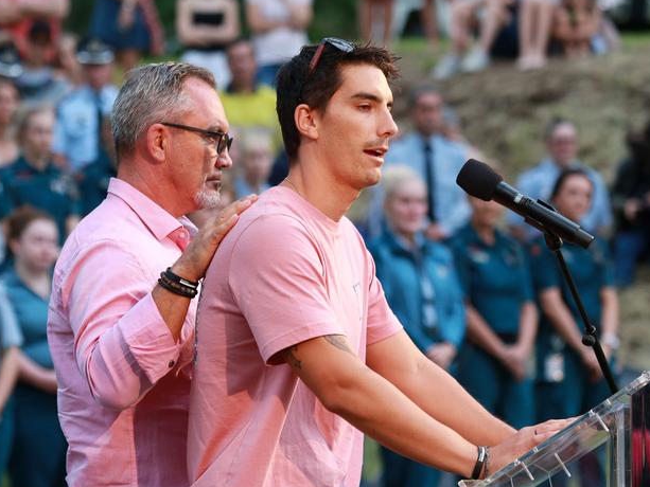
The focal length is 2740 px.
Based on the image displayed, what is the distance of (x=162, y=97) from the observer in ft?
26.4

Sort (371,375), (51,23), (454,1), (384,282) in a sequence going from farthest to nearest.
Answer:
1. (454,1)
2. (51,23)
3. (384,282)
4. (371,375)

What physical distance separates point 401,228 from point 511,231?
3.06 m

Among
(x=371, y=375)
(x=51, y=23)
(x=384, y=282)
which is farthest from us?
(x=51, y=23)

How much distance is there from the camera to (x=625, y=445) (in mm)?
6888

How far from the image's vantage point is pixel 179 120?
8.02 metres

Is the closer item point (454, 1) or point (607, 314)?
point (607, 314)

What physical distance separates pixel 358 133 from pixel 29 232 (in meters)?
8.20

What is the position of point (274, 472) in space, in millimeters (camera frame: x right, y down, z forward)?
(-130, 585, 6968)

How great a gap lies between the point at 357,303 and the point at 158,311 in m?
0.65

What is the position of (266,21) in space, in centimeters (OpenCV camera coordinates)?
(-54, -207, 2547)

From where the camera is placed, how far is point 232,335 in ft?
23.1

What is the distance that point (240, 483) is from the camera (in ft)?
22.7

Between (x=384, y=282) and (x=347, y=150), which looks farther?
(x=384, y=282)

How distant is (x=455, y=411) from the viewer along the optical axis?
26.3ft

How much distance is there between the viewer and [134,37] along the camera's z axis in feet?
88.3

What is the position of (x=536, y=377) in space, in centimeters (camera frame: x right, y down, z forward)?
(137, 87, 1779)

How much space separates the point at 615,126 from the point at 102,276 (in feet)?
69.1

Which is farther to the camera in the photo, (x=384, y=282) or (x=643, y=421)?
(x=384, y=282)

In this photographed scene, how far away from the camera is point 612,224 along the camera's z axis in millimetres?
24713

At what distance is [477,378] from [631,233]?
8.49 metres

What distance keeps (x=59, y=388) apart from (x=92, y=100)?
44.3ft

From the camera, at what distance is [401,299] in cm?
1615
